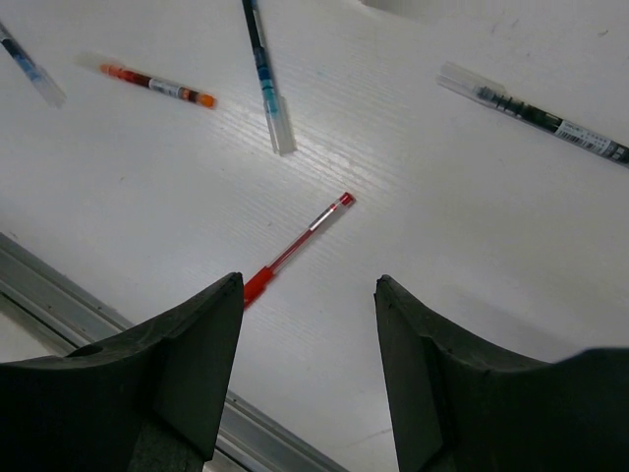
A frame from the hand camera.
In the direction the fingers point, how far is the black pen @ (536, 112) ahead of the jaws?
roughly 13.4 centimetres
Measured only along the gripper's pointing direction, how far away from the fingertips is the red pen @ (296, 249)?
roughly 9.8 centimetres
My fingers vs the red pen @ (296, 249): how far apart, left to right?
1.5 centimetres left
the metal rail @ (59, 296) less than 17 centimetres from the end effector fingertips
no
Which way, and how far, should the hand shift sideways to be centered on the black pen @ (536, 112)?
14.0 centimetres right
